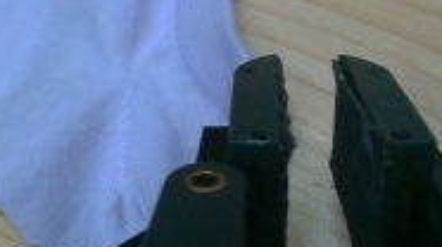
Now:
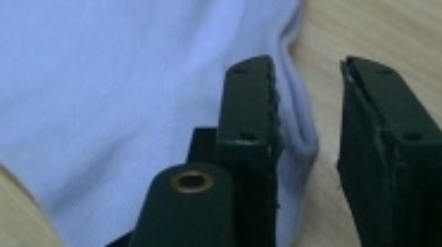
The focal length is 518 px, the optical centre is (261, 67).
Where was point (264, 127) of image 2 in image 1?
on the gripper
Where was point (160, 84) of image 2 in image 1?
moved
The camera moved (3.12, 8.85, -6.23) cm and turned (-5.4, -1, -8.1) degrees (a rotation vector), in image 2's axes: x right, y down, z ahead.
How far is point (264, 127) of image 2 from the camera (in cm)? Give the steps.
Match in image 1: it moves with the camera, so can't triangulate
Depth by eye ≈ 7.8 cm
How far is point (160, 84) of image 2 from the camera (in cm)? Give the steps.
Match in image 1: it moved, so can't triangulate
Depth by eye ≈ 13.1 cm
